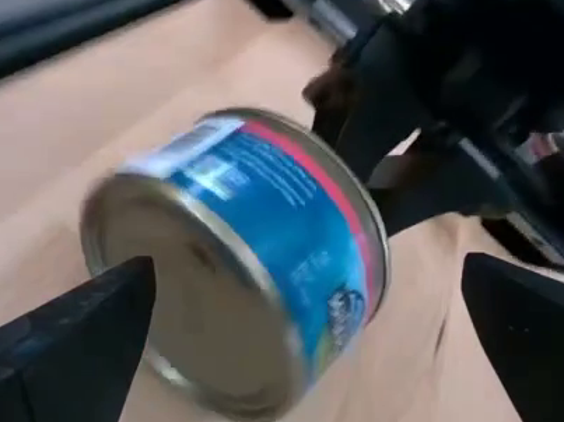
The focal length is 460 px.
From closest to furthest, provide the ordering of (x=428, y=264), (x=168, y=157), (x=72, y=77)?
(x=168, y=157) → (x=72, y=77) → (x=428, y=264)

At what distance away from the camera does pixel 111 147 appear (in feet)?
0.628

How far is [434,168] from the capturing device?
147 millimetres

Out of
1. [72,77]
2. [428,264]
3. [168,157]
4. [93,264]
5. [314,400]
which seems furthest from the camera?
[428,264]

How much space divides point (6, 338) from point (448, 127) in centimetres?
13.4

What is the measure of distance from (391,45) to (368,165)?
37 millimetres

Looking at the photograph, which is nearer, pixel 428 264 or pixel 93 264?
pixel 93 264

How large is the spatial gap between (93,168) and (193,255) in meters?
0.093

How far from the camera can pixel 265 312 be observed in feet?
0.348

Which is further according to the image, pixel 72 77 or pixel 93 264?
pixel 72 77

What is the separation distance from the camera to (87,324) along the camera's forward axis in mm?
78

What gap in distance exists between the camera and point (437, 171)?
0.477 ft

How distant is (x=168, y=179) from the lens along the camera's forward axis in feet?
0.355

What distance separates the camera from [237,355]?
0.400ft

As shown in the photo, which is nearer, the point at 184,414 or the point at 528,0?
the point at 528,0

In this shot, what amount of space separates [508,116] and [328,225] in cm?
7.4

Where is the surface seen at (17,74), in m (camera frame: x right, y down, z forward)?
(-0.111, -0.057, 0.187)

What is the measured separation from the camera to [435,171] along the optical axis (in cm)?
14.6

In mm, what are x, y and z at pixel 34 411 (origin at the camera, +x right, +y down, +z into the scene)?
(-36, 29, 64)

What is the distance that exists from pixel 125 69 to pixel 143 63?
13 millimetres

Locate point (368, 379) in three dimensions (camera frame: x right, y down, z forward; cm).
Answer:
(3.7, 7.1, 19.6)

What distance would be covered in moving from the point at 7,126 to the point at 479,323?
0.173 metres

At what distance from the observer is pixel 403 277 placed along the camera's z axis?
0.248 meters
